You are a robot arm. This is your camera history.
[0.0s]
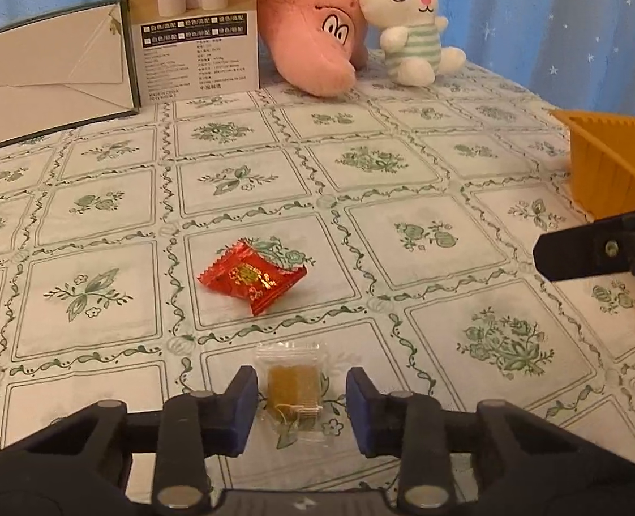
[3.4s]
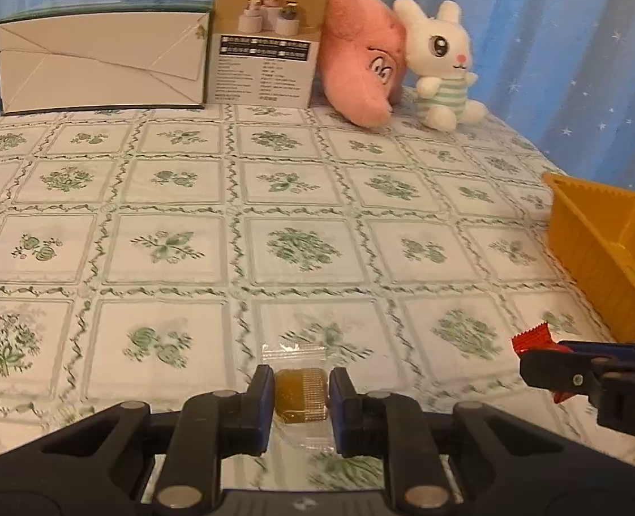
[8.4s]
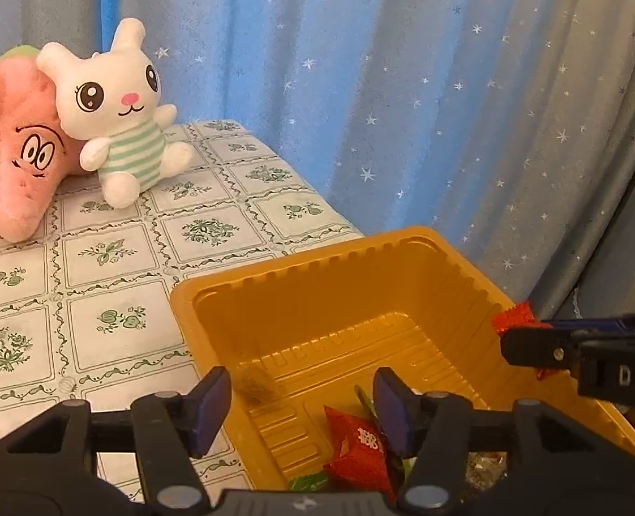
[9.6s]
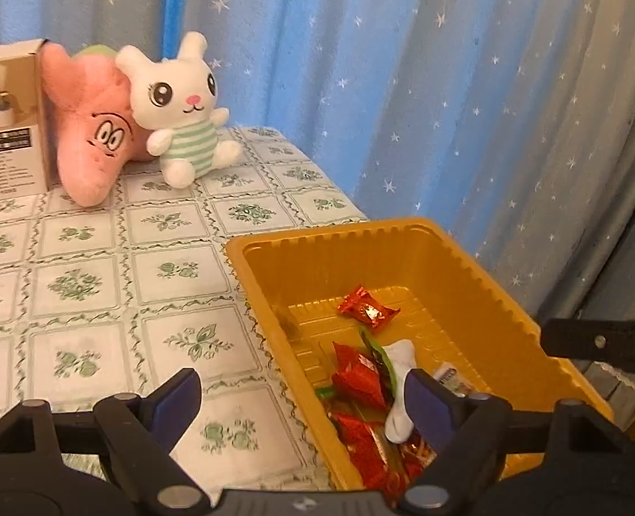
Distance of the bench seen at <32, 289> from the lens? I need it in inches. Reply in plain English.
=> It's roughly 12.5 inches from the lens.
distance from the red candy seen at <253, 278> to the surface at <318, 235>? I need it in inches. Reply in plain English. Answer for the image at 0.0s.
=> It's about 2.4 inches.
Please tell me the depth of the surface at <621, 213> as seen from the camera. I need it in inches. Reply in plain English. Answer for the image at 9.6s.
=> That's 36.7 inches.
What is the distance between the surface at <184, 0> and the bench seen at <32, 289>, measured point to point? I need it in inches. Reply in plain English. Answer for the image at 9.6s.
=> My estimate is 19.2 inches.
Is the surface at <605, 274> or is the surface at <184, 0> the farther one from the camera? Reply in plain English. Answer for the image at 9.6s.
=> The surface at <605, 274> is the farther one.
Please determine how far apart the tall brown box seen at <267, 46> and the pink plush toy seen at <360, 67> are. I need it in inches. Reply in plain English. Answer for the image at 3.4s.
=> Straight line: 4.7 inches.
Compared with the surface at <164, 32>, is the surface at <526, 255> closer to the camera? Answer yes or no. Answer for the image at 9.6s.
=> No.
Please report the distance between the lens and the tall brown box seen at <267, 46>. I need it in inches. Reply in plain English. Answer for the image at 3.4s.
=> Estimated at 18.1 inches.
